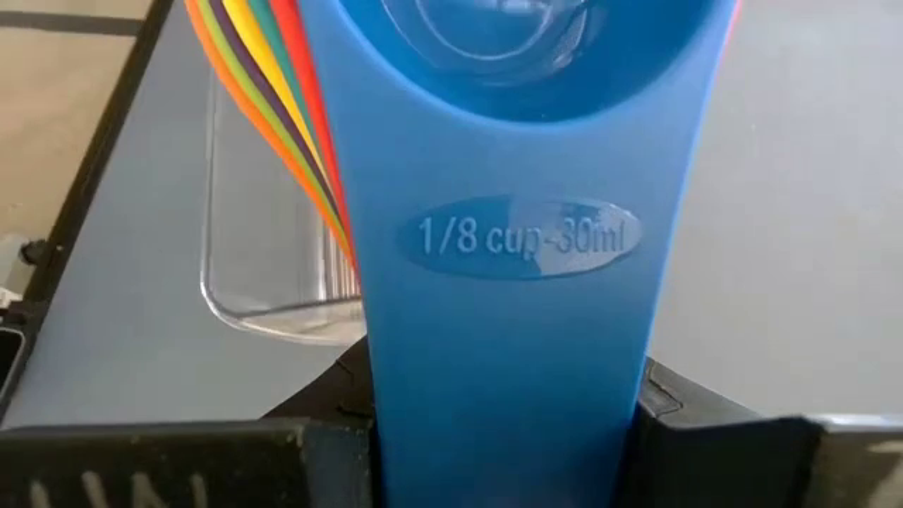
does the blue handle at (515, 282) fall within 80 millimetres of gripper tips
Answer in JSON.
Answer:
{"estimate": true}
